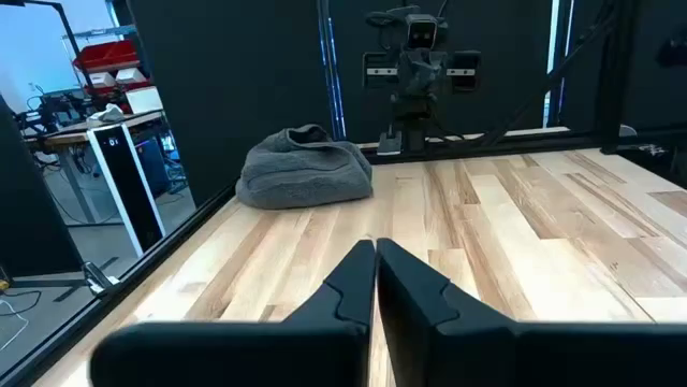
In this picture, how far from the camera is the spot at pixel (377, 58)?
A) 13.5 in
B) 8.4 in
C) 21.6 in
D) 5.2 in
C
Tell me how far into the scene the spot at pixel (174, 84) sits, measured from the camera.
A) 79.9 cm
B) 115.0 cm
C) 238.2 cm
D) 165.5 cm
D
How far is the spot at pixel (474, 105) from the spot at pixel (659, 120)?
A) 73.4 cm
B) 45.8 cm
A
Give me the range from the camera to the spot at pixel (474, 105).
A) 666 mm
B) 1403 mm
B
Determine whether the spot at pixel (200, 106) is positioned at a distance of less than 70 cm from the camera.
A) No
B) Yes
A
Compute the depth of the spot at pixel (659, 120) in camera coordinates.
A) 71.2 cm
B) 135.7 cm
A
